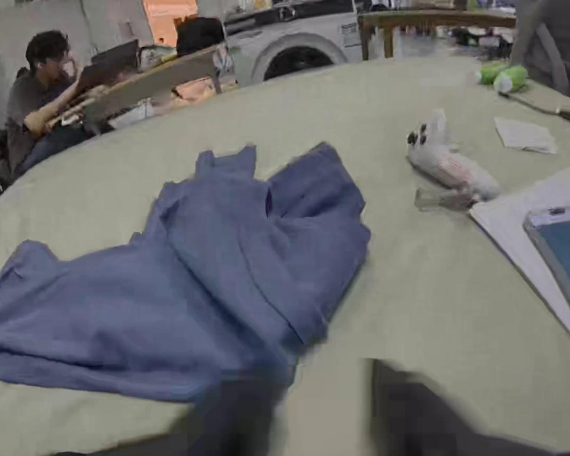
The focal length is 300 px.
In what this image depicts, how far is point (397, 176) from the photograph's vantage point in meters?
0.305

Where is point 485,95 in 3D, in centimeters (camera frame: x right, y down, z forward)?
(39.6, -27.3, 47.0)

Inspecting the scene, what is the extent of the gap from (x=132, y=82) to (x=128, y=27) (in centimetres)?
575.4

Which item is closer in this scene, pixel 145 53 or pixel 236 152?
pixel 236 152

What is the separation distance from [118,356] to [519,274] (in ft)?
0.991

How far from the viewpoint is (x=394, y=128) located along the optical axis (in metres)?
0.406

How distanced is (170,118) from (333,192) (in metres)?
0.836

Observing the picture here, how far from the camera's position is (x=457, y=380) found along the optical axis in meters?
0.136

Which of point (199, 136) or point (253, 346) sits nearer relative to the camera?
point (253, 346)

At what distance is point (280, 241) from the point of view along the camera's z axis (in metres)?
0.210

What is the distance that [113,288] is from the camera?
0.714ft

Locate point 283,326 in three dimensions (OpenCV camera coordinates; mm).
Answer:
(-2, 56, 165)

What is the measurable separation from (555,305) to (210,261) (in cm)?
23.9

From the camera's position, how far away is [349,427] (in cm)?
13.6

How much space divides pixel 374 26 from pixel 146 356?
1.462 m

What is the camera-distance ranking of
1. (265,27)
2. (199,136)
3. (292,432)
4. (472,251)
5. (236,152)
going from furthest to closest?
(265,27) > (199,136) > (236,152) > (472,251) > (292,432)

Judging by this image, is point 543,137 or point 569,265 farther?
point 543,137

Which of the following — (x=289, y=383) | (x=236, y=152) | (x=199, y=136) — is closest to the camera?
(x=289, y=383)

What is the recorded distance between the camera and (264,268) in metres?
0.189

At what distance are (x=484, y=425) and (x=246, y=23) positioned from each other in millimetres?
1468

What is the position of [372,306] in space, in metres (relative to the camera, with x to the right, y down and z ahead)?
(0.059, 0.054, 0.193)

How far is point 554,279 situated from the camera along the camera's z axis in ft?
0.506

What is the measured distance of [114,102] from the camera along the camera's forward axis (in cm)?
120.5
